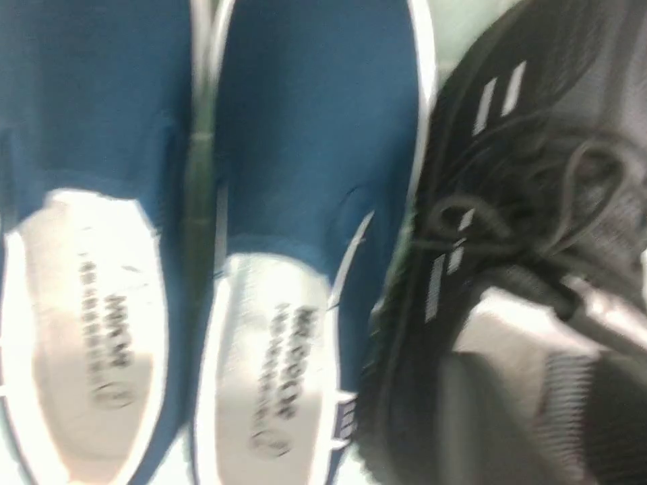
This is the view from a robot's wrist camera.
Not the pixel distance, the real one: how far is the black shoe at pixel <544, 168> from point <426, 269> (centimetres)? ~5.8cm.
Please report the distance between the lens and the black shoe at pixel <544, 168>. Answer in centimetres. ~23.1cm.
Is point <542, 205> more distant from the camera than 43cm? No.
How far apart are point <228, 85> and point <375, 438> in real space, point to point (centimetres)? ~15.6cm.
